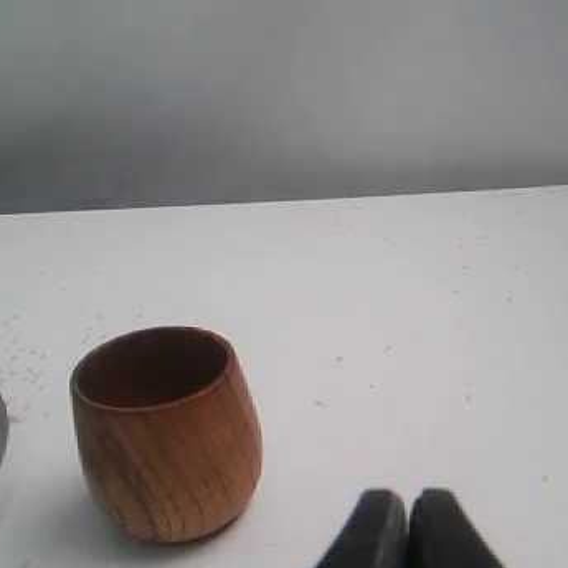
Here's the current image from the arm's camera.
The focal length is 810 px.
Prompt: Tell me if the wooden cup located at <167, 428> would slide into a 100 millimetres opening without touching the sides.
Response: Yes

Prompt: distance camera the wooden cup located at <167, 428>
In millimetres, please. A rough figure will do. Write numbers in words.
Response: Three hundred seventeen millimetres

